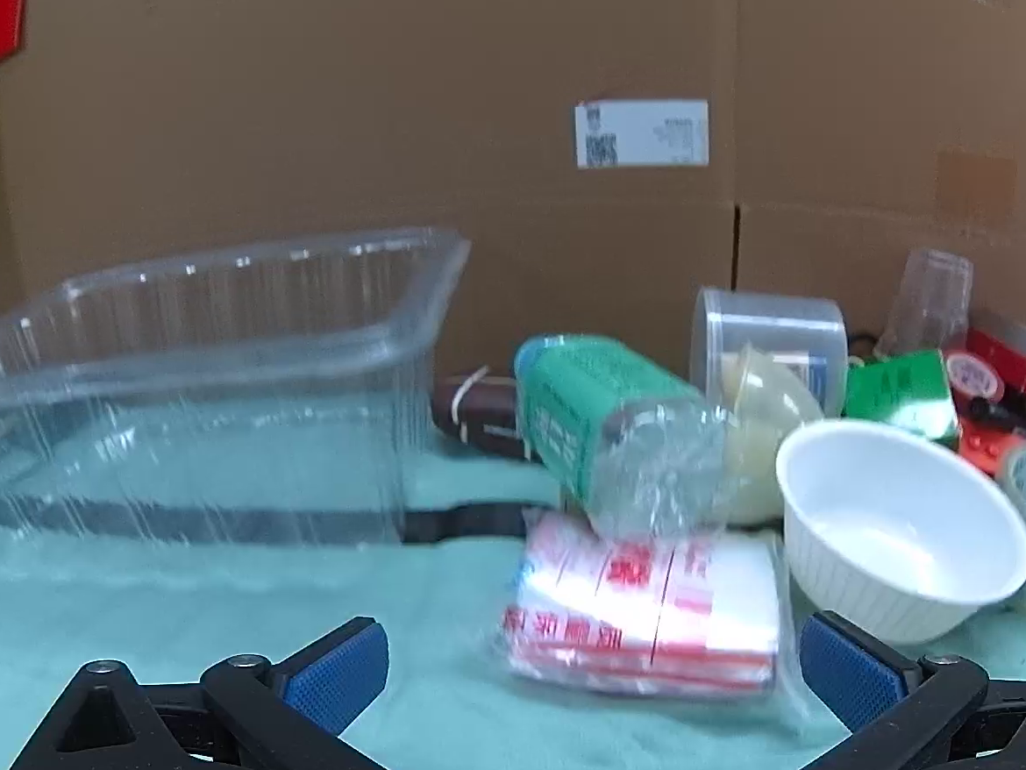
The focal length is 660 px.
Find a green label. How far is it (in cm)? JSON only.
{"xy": [577, 381], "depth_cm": 25.9}
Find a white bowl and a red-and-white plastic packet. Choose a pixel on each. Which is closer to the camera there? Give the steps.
White bowl: at (899, 539), depth: about 28.5 cm
Red-and-white plastic packet: at (640, 618), depth: about 21.3 cm
Comparison: 21.3 < 28.5
Closer to the camera: red-and-white plastic packet
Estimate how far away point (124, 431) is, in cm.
23.9
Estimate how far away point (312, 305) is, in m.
0.384
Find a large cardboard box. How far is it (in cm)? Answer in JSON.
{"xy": [937, 32], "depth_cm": 31.4}
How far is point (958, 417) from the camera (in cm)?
33.3
